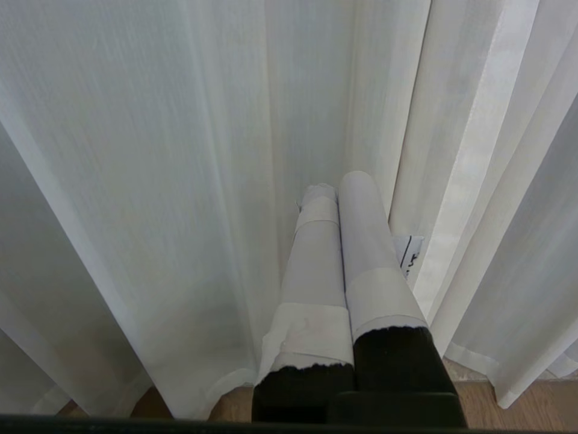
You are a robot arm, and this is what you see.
- What is the distance between the surface at (238,399) and the surface at (144,378), measured point to point (millimeters)?
- 218 millimeters
- How much greater is the camera distance to the surface at (546,379) than to the surface at (46,369) (millimeters)?
- 187 millimeters
- depth from camera for the surface at (305,78)
In millimeters, please.
- 390 millimeters
- Work out how far the surface at (110,187) is from the camera's viewpoint. In millimeters, please.
- 467 millimeters
- What's the distance from my viewpoint to the surface at (345,103) (millimeters)?
- 395 millimeters
- How far is the surface at (46,369) located from the surface at (110,187) (millimeters)?
- 449 millimeters
- Tell me the distance from the viewpoint to the surface at (238,399). In millimeters, please.
- 907 millimeters
- How far does the camera sit from the surface at (144,378) (millimeters)?
- 888 millimeters
